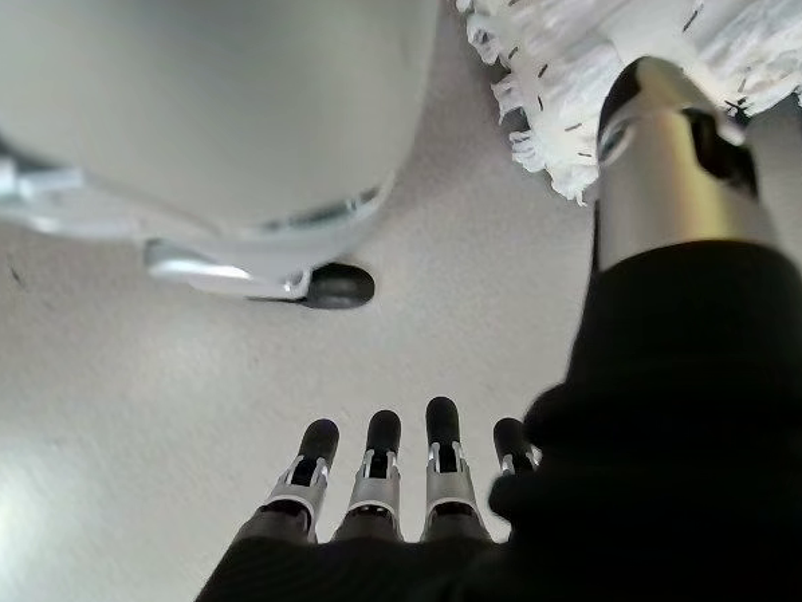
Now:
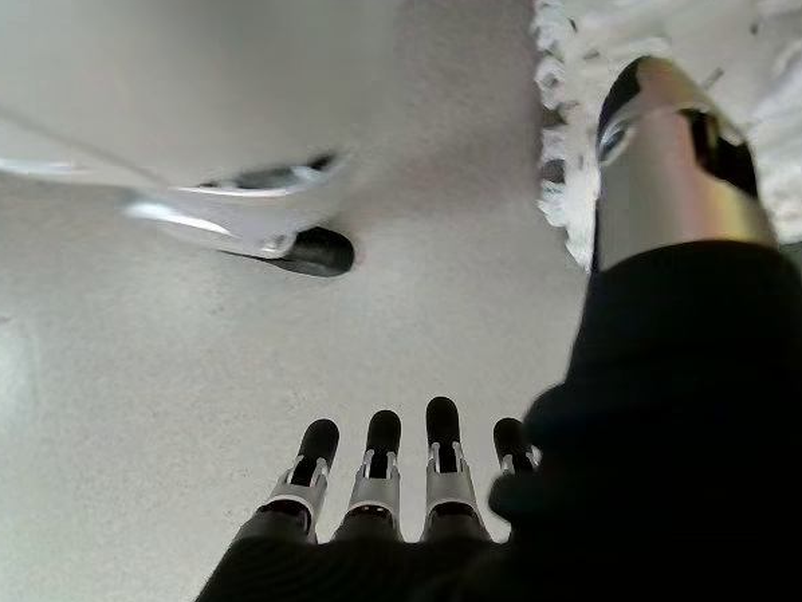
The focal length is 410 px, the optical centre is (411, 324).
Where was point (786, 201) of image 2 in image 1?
[750, 74]
